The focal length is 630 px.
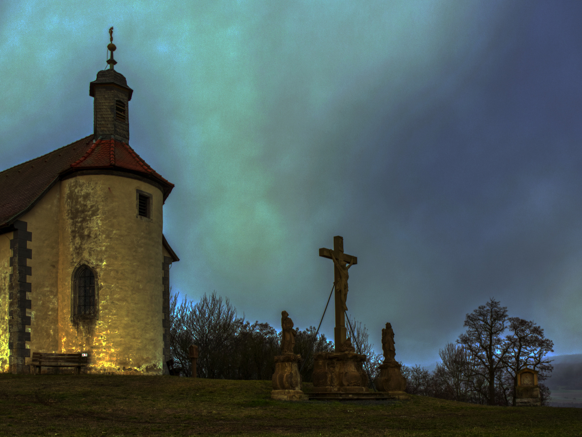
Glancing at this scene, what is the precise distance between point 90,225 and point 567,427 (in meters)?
15.3

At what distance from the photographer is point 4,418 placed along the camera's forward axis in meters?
10.5

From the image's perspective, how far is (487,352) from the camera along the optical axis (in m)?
33.1

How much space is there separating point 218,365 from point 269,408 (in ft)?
65.3

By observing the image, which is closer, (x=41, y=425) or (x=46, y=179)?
(x=41, y=425)

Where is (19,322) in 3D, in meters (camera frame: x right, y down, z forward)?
(-8.43, 3.22, 19.04)

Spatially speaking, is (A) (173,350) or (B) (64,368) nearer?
(B) (64,368)

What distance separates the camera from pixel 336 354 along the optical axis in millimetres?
16024

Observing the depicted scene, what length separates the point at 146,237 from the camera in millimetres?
21276

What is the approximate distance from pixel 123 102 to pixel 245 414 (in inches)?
625

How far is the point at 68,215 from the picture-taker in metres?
21.1

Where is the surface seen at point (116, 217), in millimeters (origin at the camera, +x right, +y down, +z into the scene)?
(-5812, -20, 20620)

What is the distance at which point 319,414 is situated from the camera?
1210 centimetres

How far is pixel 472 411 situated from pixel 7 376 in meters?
12.6

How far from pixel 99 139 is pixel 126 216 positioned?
13.9 ft

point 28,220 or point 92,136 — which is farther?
point 92,136

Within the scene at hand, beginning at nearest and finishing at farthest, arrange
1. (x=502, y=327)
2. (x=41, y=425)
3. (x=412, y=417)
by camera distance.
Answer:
(x=41, y=425)
(x=412, y=417)
(x=502, y=327)

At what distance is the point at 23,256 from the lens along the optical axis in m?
19.6

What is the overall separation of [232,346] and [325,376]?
18.4 m

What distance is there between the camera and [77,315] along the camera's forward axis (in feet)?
66.0

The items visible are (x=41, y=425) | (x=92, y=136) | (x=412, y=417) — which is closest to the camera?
(x=41, y=425)

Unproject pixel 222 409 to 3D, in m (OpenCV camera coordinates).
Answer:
(-1.38, 3.82, 12.54)

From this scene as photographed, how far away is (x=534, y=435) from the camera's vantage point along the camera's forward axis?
9.61m
